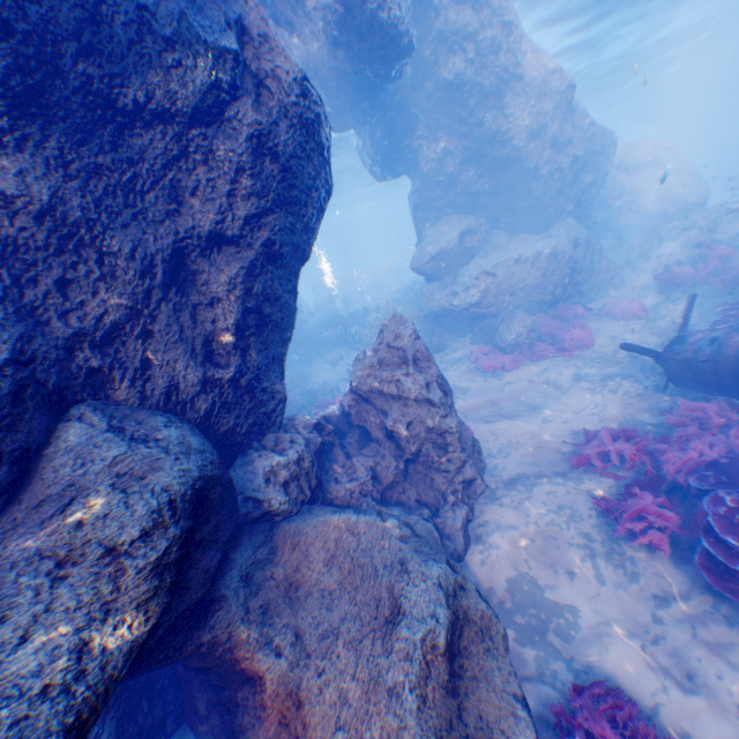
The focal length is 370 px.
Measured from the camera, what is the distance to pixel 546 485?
7.86 metres

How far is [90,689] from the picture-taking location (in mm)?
2277

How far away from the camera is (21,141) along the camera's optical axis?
3.58 m

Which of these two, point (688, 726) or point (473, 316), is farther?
point (473, 316)

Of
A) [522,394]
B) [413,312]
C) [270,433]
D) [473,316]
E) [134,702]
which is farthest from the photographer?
[413,312]

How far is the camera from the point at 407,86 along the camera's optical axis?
13.7 m

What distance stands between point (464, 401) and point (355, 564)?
25.0 ft

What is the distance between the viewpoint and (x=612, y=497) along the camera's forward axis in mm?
7172

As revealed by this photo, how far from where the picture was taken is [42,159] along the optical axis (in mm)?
3721

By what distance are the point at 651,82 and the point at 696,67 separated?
356cm

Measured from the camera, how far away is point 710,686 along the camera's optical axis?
465 cm

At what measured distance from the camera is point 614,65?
29188 mm

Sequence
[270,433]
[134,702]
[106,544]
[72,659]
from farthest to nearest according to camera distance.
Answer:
1. [270,433]
2. [134,702]
3. [106,544]
4. [72,659]

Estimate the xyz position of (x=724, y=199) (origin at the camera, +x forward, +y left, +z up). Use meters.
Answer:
(31.06, -29.85, 14.32)

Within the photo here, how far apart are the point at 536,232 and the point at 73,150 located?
17.9 meters

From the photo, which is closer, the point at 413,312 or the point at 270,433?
the point at 270,433

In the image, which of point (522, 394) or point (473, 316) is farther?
point (473, 316)

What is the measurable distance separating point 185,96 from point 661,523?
9.27 m

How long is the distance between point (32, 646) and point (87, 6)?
551cm

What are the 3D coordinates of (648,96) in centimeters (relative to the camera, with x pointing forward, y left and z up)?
(3947, -2979, 2917)

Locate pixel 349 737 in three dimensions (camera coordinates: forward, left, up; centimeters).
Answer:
(347, 19, -345)

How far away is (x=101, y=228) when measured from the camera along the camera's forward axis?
4.12 meters

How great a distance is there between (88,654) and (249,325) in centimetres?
396
